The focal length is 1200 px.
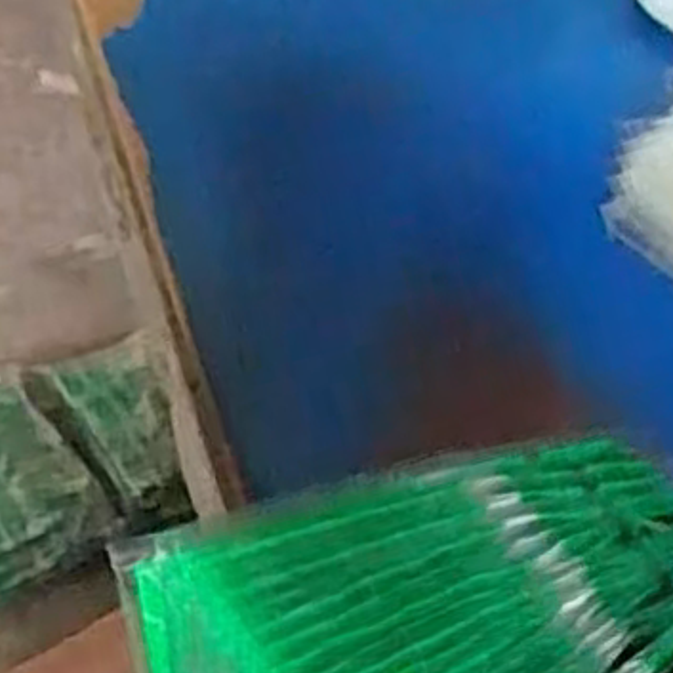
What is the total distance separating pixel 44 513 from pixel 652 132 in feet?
2.785

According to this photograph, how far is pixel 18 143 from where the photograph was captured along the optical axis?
5.631ft

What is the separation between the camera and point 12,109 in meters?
1.793

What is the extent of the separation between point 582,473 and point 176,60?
0.452 m

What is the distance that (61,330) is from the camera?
1522 mm

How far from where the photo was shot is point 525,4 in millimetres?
734

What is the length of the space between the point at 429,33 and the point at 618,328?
0.833 ft

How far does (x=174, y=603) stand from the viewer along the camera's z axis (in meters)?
0.283

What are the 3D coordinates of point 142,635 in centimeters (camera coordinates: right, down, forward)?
(-4.5, 7.1, 28.6)

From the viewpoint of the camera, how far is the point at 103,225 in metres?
1.622

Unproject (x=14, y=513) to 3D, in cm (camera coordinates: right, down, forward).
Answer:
(-33.0, 18.3, 126.8)

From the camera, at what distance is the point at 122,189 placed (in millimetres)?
619

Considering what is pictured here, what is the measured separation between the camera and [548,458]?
0.311 meters

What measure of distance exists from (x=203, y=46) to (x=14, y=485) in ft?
2.374

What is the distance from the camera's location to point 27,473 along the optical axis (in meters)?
1.300

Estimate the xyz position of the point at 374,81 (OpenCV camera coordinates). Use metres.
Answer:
(0.023, -0.151, 0.711)
